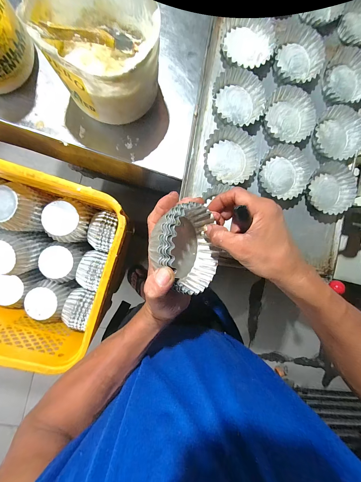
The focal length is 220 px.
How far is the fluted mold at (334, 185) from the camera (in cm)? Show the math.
Edges: (331, 161), (331, 215)
Physical size ≈ 10.9 cm
Apparent size = 215 − 161 = 54 px
Depth = focal length × physical size / apparent size = 220 × 10.9 / 54 = 44.4 cm
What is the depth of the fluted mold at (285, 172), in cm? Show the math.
Edges: (285, 143), (285, 200)
Physical size ≈ 10.9 cm
Apparent size = 200 − 143 = 57 px
Depth = focal length × physical size / apparent size = 220 × 10.9 / 57 = 42.1 cm
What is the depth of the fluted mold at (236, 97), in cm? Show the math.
Edges: (239, 67), (239, 127)
Physical size ≈ 11.0 cm
Apparent size = 127 − 67 = 60 px
Depth = focal length × physical size / apparent size = 220 × 11.0 / 60 = 40.3 cm
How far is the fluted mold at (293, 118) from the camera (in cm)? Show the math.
Edges: (289, 85), (289, 143)
Physical size ≈ 11.3 cm
Apparent size = 143 − 85 = 58 px
Depth = focal length × physical size / apparent size = 220 × 11.3 / 58 = 42.9 cm
